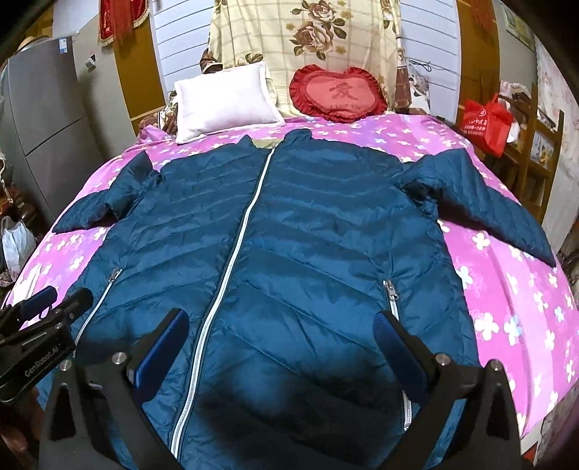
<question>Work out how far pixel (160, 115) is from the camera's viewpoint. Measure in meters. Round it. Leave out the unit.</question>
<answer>0.84</answer>
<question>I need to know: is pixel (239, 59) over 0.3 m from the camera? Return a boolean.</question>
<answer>True</answer>
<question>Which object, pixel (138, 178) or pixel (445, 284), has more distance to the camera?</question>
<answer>pixel (138, 178)</answer>
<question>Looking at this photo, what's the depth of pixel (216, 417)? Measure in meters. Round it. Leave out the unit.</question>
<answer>0.13</answer>
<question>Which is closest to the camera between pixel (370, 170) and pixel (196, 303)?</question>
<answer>pixel (196, 303)</answer>
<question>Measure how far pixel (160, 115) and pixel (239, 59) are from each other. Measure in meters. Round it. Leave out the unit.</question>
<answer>0.46</answer>
